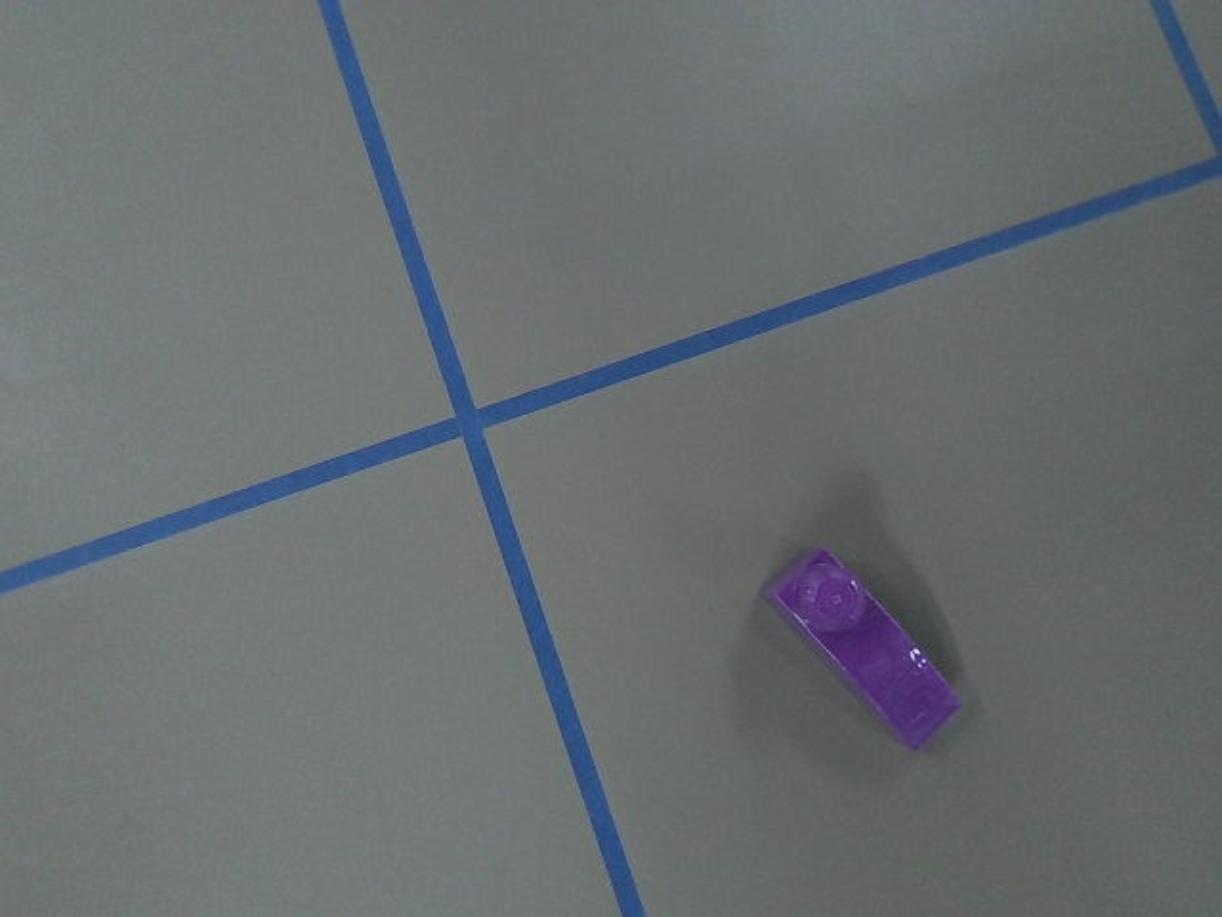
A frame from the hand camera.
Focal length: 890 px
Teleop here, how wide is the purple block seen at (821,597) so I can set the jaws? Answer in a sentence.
The physical width of the purple block seen at (821,597) comes out to 33 mm.

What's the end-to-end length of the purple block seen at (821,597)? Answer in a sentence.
The longest side of the purple block seen at (821,597) is approximately 94 mm.

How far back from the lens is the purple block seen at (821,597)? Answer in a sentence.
The purple block seen at (821,597) sits 362 mm from the camera.

